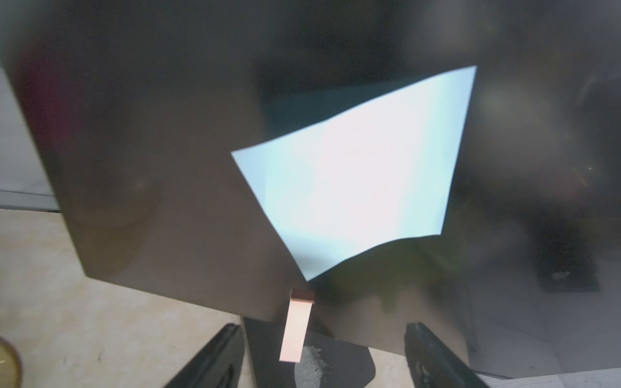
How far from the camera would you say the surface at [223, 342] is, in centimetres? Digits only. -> 7.6
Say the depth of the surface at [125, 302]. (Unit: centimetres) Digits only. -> 28.2
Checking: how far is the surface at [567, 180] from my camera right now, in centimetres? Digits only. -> 10.0
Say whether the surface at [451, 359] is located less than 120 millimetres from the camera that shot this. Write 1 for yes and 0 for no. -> 1
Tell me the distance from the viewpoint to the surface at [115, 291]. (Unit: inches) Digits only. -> 11.1
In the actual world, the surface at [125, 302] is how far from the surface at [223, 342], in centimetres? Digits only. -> 30.8
